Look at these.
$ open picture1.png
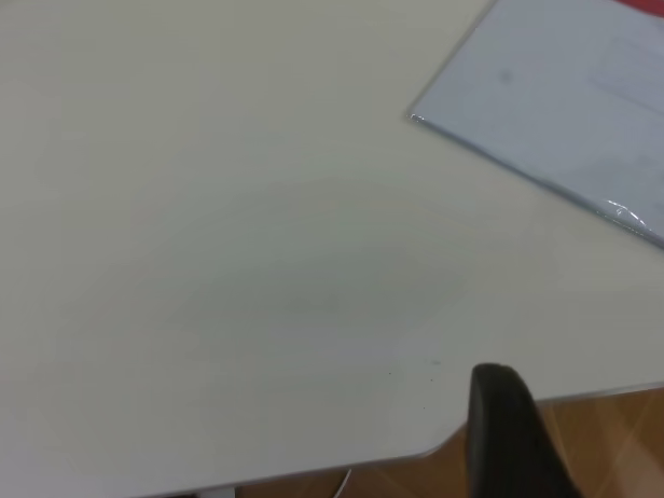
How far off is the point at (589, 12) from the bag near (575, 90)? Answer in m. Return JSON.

{"result_m": 0.091}

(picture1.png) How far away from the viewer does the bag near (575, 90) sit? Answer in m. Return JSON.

{"result_m": 0.574}

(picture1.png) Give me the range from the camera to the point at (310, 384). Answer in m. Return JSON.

{"result_m": 0.465}

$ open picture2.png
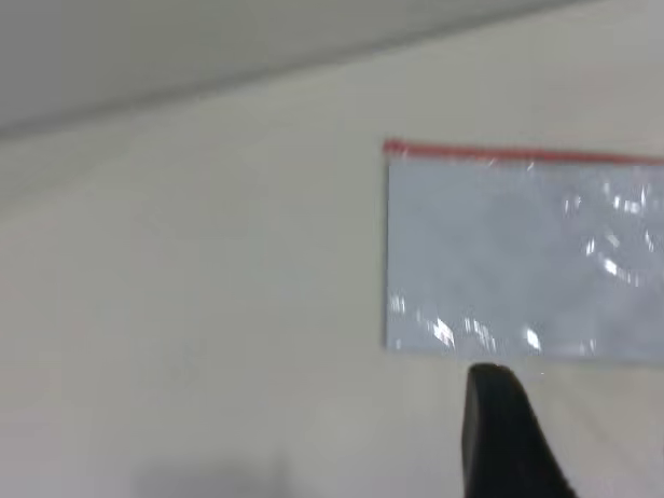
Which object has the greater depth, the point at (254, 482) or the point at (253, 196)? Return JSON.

{"result": "point at (253, 196)"}

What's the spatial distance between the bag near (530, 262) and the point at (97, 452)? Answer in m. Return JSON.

{"result_m": 0.362}

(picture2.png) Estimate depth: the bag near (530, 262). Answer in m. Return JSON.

{"result_m": 0.533}

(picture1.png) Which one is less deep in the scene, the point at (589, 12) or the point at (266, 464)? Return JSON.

{"result": "point at (266, 464)"}

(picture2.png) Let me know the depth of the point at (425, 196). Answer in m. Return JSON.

{"result_m": 0.545}

